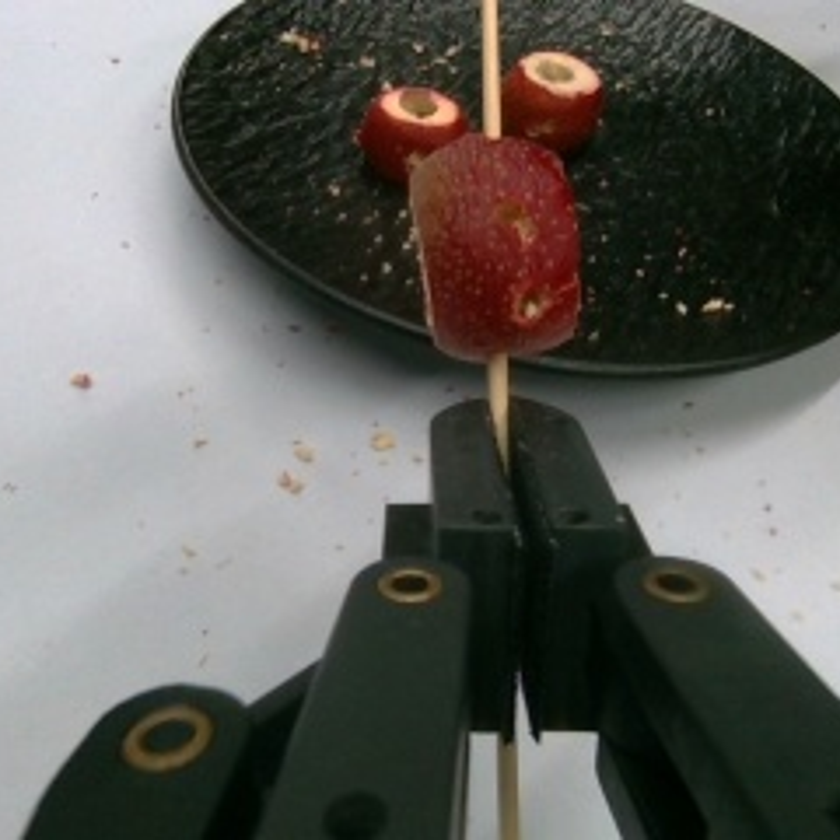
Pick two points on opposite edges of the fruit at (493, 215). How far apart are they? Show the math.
Actual size ≈ 2.4 cm
Edges: (482, 139), (515, 354)
Apparent size = √((515 - 482)² + (354 - 139)²) = 218 px
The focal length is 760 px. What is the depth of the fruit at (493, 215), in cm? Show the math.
Distance = focal length · actual size / apparent size = 760 · 2.4 / 218 = 8.4 cm
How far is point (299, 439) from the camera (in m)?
0.17
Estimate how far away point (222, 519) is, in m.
0.15
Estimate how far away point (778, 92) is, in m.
0.25
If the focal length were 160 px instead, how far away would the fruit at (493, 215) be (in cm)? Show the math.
Distance = focal length · actual size / apparent size = 160 · 2.4 / 218 = 1.8 cm
